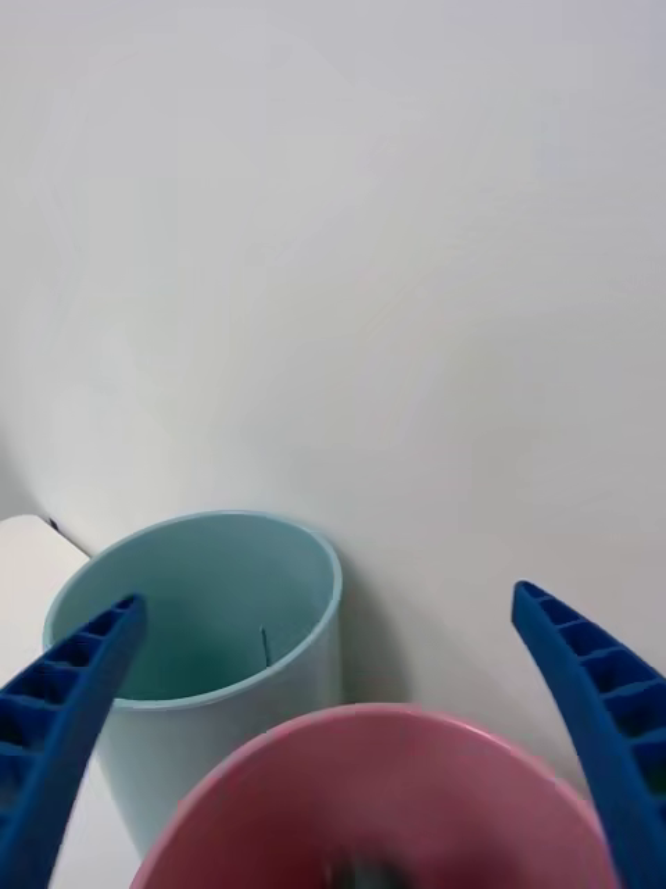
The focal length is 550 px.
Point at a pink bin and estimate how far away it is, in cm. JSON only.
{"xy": [440, 800], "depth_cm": 23.9}
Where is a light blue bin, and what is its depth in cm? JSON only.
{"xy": [236, 628], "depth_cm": 42.2}
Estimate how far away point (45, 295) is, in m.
0.527
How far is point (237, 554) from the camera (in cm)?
39.7
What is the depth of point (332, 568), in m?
0.327
